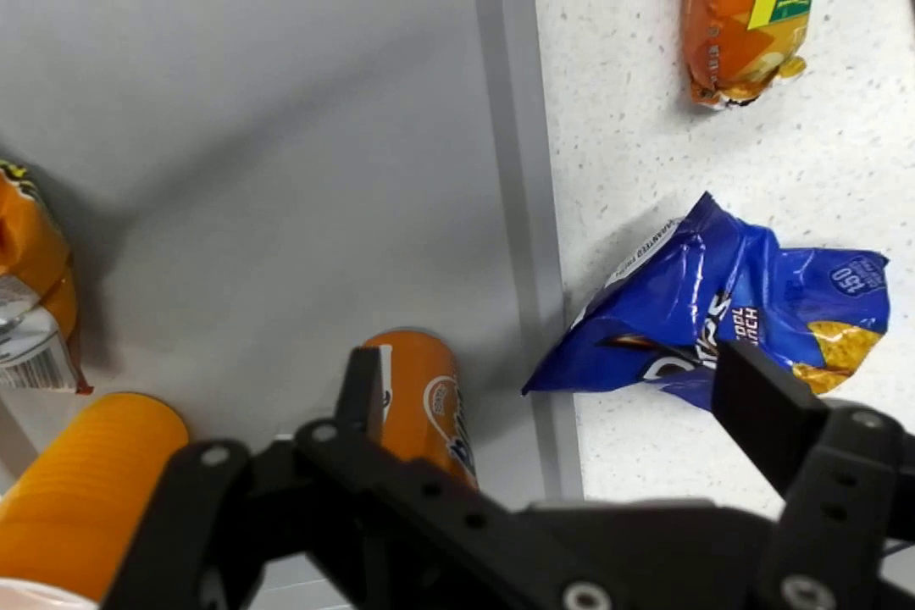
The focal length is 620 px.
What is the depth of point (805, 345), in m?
0.263
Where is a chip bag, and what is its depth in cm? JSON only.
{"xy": [719, 306], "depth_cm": 25.6}
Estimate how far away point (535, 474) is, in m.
0.367
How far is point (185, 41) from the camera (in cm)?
23.8
